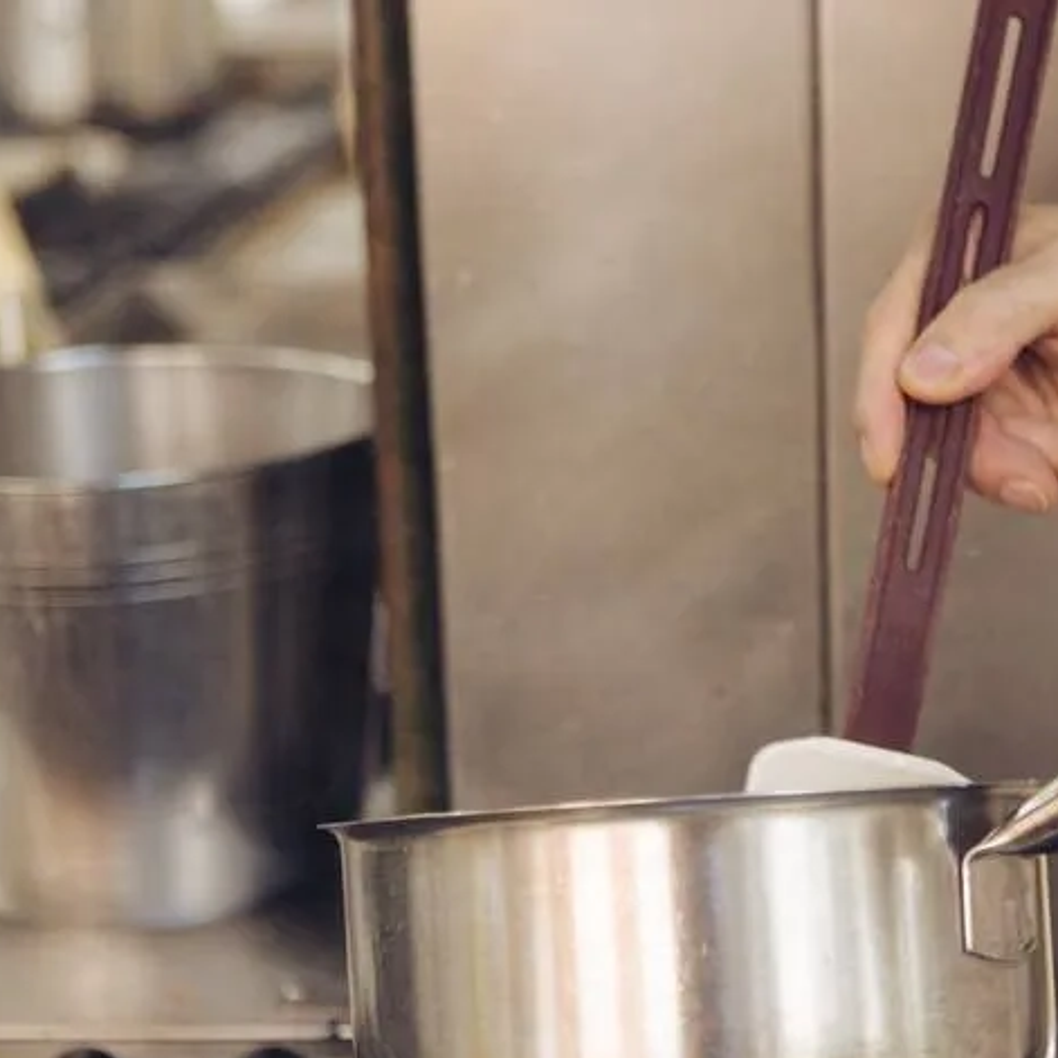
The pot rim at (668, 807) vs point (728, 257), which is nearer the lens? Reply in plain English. The pot rim at (668, 807) is nearer.
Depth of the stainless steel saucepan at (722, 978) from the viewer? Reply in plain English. Approximately 1.13 m.
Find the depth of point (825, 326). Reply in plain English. That's 1.44 m.
